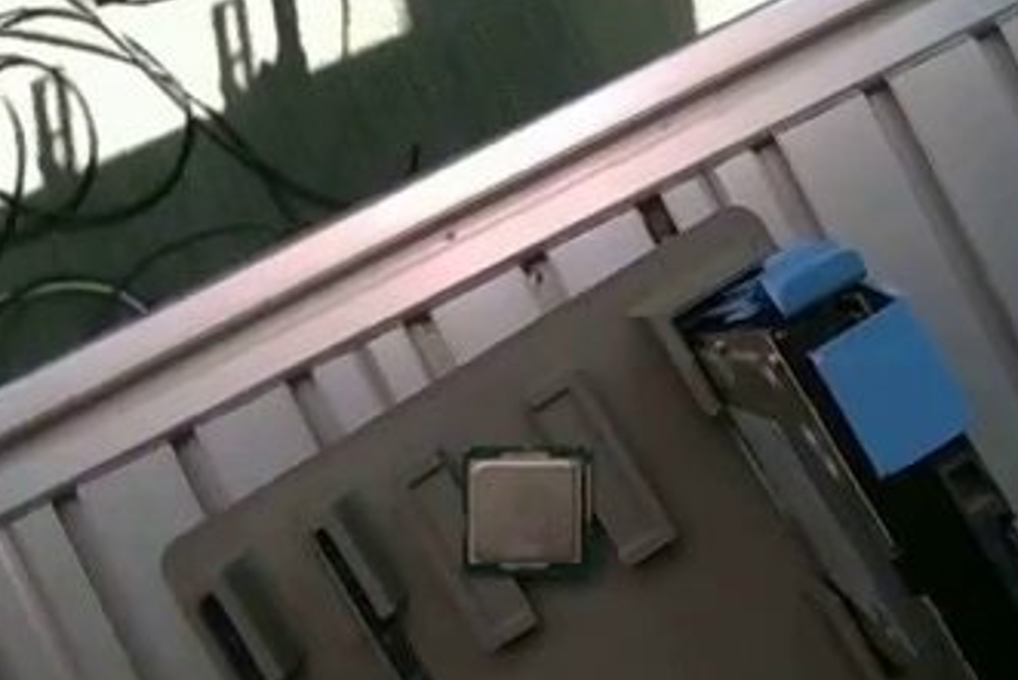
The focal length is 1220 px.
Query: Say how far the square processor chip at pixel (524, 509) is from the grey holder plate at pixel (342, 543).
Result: The distance separating the square processor chip at pixel (524, 509) and the grey holder plate at pixel (342, 543) is roughly 52 millimeters.
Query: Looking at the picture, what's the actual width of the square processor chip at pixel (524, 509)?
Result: In reality, the square processor chip at pixel (524, 509) is 36 millimeters wide.
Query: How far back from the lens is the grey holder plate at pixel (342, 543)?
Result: In this image, the depth of the grey holder plate at pixel (342, 543) is roughly 339 millimeters.
